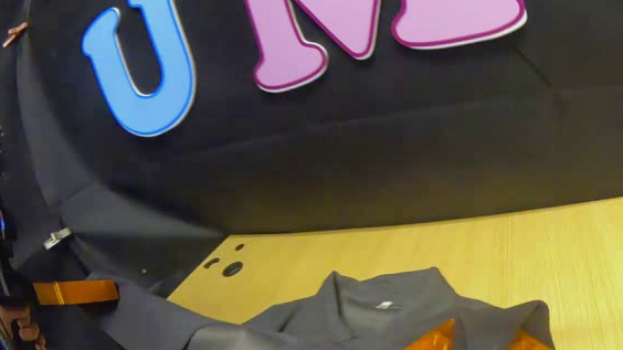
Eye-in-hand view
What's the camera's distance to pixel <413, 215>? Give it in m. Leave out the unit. 0.572
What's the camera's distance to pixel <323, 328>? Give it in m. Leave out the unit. 0.445
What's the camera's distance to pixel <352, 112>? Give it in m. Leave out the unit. 0.464
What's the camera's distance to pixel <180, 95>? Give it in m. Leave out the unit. 0.557
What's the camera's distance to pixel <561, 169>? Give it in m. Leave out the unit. 0.397
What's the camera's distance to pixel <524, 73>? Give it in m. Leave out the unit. 0.334
